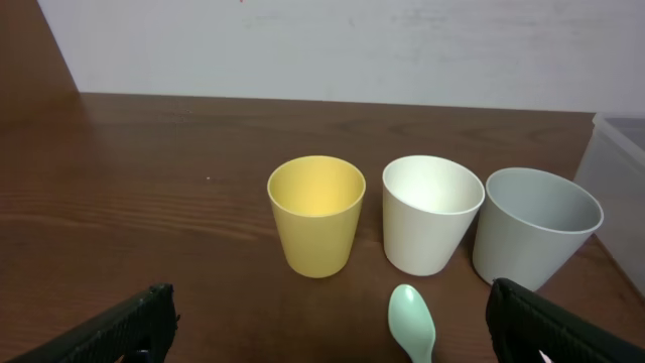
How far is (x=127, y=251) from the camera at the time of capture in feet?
1.00

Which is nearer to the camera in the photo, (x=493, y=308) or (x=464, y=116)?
(x=493, y=308)

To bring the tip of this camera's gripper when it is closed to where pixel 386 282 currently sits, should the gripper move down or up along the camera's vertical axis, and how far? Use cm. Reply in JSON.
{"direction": "down", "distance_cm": 5.2}

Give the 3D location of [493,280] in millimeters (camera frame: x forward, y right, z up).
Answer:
(269, 139, -81)

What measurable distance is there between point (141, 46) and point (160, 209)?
36.3 centimetres

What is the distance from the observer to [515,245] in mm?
233

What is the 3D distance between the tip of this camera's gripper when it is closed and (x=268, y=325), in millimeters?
174

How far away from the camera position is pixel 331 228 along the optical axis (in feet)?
0.77

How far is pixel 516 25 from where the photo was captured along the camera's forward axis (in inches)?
19.17

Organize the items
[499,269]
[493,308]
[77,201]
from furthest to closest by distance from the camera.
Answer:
1. [77,201]
2. [499,269]
3. [493,308]

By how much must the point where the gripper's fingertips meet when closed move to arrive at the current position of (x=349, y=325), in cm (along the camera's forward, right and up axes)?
(15.2, 2.0, -7.4)

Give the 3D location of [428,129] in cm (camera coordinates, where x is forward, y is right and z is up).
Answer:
(50.6, 16.1, 8.2)

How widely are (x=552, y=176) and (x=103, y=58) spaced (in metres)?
0.70

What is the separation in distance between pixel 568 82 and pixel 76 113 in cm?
82.5

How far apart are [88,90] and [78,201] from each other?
0.37 meters

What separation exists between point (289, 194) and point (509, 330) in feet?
0.71

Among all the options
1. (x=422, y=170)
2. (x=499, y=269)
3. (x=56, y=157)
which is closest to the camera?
(x=499, y=269)

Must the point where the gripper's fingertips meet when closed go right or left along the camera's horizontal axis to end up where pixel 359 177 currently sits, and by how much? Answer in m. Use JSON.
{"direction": "right", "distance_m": 0.028}

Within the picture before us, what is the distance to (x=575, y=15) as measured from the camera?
0.47m

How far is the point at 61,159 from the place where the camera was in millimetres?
435

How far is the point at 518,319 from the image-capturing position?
8.0cm

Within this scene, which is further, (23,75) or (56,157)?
(23,75)

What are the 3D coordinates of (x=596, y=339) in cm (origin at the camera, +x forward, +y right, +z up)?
(6.1, 5.1, -2.9)

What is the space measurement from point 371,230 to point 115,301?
231mm

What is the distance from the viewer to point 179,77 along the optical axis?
1.931ft

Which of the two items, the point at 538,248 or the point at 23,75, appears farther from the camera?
the point at 23,75

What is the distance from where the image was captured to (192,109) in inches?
22.21
